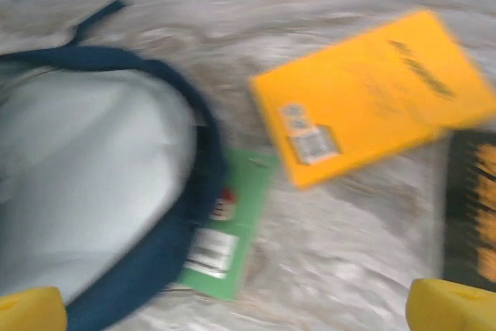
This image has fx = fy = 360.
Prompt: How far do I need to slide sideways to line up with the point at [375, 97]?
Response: 14.6 cm right

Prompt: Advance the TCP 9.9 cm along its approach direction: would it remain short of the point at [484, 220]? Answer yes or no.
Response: Yes

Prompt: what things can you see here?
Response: there's an orange box-like pack, a green card or pack with a white label, a dark item with orange markings, a dark blue-rimmed pouch or container with a pale inside, and two yellow gripper tips.

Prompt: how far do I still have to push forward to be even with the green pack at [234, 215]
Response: About 23.5 cm

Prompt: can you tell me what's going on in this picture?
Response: it's a slightly blurry view from a gripper over a marbled surface, with a blue-rimmed open container on the left and a few colourful flat packages around it.

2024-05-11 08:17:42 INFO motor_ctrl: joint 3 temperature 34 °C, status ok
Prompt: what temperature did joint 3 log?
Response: joint 3 logged 34 °C.

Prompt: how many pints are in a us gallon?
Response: there are 8 us pints in a us gallon.

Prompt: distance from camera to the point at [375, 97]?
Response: About 36.2 cm

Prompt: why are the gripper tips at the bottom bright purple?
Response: they aren't purple, the gripper tips are yellow.

